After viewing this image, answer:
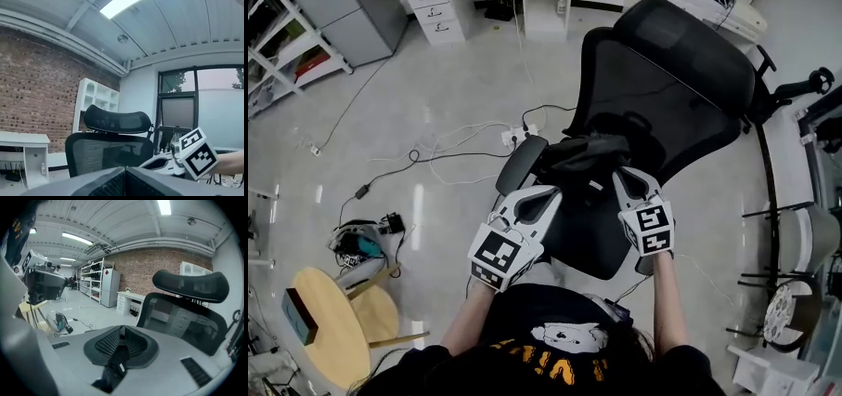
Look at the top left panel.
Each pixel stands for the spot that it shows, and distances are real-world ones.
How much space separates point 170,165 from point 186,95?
2.203m

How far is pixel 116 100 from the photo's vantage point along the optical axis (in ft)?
8.049

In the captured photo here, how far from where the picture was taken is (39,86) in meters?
1.478

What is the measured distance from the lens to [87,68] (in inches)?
88.59

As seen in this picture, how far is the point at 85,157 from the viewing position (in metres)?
0.436

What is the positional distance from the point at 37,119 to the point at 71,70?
45.29 inches

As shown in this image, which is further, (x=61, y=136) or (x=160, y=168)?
(x=61, y=136)

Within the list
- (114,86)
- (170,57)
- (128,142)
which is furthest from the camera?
(114,86)

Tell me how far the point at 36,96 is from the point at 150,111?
7.408 feet

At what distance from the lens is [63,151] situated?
5.218 feet

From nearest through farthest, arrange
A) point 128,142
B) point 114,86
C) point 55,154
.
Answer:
1. point 128,142
2. point 55,154
3. point 114,86

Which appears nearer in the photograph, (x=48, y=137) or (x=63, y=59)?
(x=48, y=137)

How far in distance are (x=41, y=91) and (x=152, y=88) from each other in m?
2.249

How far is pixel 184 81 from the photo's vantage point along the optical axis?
2.131 meters

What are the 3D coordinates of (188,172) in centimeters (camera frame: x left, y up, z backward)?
(-12.8, -13.3, -13.0)

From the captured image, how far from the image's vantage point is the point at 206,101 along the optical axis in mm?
1686

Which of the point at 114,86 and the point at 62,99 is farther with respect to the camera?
the point at 114,86

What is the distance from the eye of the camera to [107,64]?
233.1cm

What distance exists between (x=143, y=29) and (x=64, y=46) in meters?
1.551

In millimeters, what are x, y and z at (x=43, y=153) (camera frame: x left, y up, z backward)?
(1263, -802, -1158)

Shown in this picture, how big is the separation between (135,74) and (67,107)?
1.862 meters

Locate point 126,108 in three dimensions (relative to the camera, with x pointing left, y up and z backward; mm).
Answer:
(-119, -268, -2556)

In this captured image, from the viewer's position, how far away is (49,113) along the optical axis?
1.548 metres
